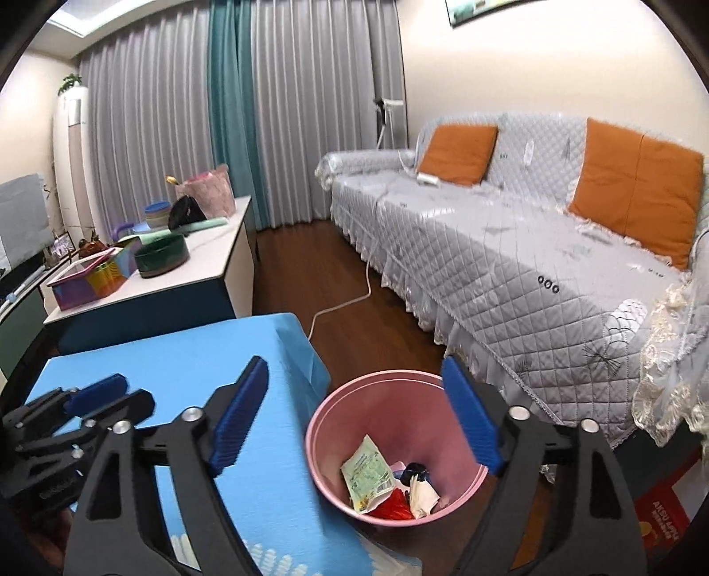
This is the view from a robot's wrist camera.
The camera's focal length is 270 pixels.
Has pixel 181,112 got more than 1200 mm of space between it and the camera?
Yes
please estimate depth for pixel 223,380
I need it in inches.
14.7 in from the camera.
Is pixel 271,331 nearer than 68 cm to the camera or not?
Yes
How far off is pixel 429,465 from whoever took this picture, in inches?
The camera is 17.8 in from pixel 429,465.
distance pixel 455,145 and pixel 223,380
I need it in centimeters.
About 151.3 cm apart.
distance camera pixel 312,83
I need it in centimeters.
Its depth is about 178.3 cm.
